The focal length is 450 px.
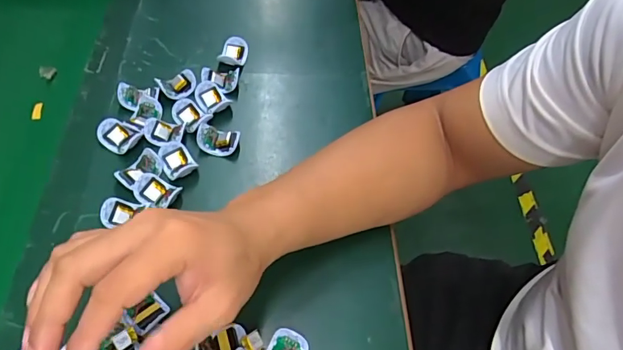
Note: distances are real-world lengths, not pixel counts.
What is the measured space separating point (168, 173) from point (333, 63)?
23.9cm

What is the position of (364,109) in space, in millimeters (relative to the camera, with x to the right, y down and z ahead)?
(62, -75, 518)

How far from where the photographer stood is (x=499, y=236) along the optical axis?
1330mm

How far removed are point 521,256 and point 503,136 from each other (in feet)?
3.674

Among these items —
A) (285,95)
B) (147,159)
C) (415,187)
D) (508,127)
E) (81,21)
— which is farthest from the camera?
(81,21)

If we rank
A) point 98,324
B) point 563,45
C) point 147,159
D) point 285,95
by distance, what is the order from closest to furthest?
point 98,324, point 563,45, point 147,159, point 285,95

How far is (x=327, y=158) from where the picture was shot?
15.21 inches

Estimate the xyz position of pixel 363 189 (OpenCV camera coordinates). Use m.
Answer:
(0.042, 0.012, 0.368)

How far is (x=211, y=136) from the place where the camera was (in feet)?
1.532

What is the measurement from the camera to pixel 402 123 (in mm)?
419

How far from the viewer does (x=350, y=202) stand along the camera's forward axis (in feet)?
1.204

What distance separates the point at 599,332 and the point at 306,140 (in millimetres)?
304

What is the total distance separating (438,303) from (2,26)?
87.0 cm

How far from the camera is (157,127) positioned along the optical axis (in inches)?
18.07

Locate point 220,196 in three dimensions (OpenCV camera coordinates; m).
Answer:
(-0.091, 0.021, 0.442)

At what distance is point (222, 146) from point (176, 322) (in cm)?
24.2

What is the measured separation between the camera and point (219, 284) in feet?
0.878

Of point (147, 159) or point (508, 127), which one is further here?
point (147, 159)

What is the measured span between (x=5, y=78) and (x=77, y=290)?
0.914 meters

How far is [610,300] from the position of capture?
30.1 cm

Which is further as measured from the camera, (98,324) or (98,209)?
(98,209)

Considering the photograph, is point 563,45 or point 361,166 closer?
point 563,45

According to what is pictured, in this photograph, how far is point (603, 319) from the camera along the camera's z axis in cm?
30.5
